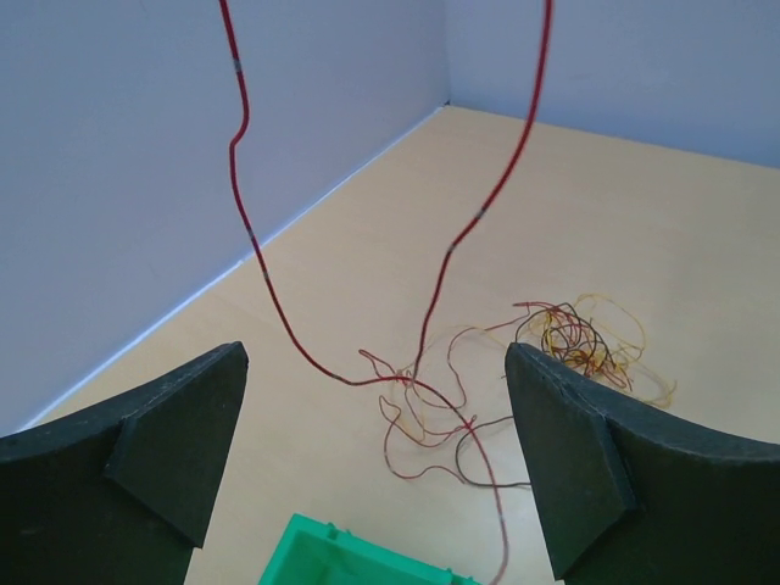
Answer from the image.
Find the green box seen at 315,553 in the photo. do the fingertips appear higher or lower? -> higher
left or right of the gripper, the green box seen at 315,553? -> left
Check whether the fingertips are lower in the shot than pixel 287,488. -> no
